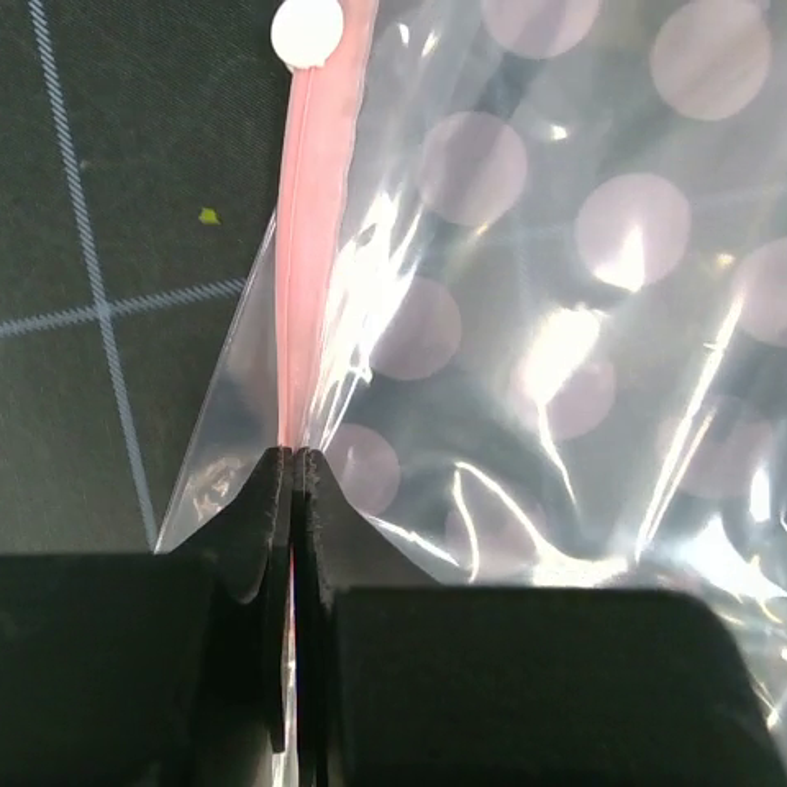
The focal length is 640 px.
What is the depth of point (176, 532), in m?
0.170
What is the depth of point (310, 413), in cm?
15.5
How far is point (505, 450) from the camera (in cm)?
16.2
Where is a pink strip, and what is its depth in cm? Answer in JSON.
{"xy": [327, 94], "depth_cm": 14.8}
